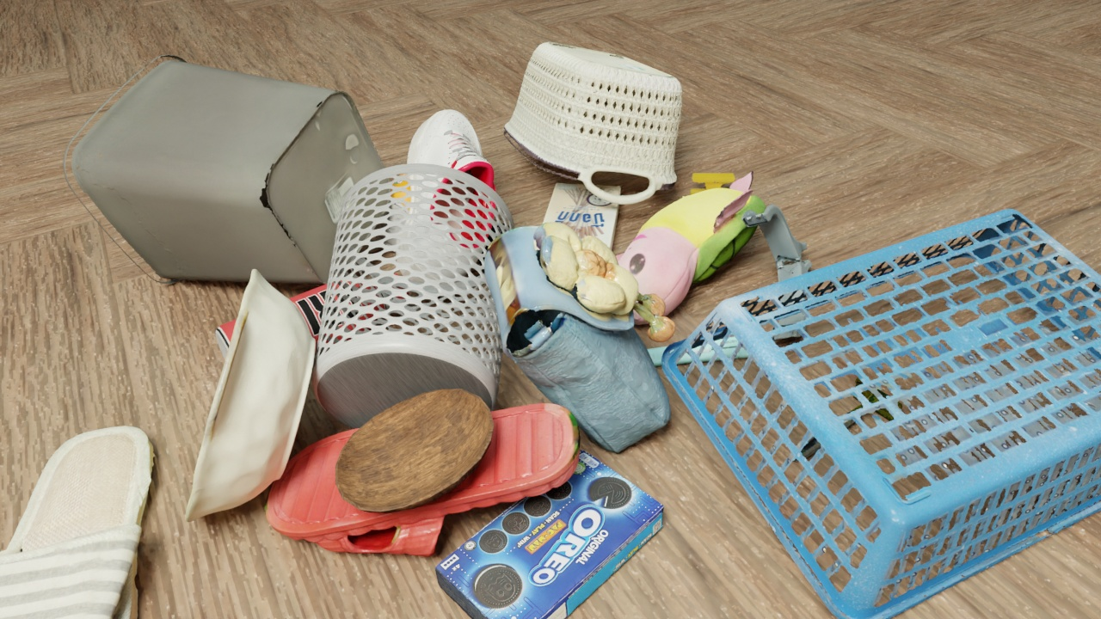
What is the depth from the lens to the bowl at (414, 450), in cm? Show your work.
Edge pixels: (338, 490), (491, 413)
Physical size across the view ~ 11.8 cm
Apparent size = sqrt((491 - 338)**2 + (490 - 413)**2) = 171 px
Focal length ~ 790 px
Depth = focal length * physical size / apparent size = 790 * 11.8 / 171 = 54.5 cm
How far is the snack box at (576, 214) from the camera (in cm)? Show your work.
Edge pixels: (550, 199), (616, 224)
Physical size across the view ~ 8.1 cm
Apparent size = sqrt((616 - 550)**2 + (224 - 199)**2) = 71 px
Depth = focal length * physical size / apparent size = 790 * 8.1 / 71 = 90.1 cm
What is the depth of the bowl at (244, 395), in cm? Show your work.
Edge pixels: (258, 271), (186, 521)
Physical size across the view ~ 19.7 cm
Apparent size = sqrt((258 - 186)**2 + (521 - 271)**2) = 260 px
Depth = focal length * physical size / apparent size = 790 * 19.7 / 260 = 59.9 cm
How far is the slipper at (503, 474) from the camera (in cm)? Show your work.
Edge pixels: (265, 510), (577, 466)
Physical size across the view ~ 23.2 cm
Apparent size = sqrt((577 - 265)**2 + (510 - 466)**2) = 315 px
Depth = focal length * physical size / apparent size = 790 * 23.2 / 315 = 58.2 cm
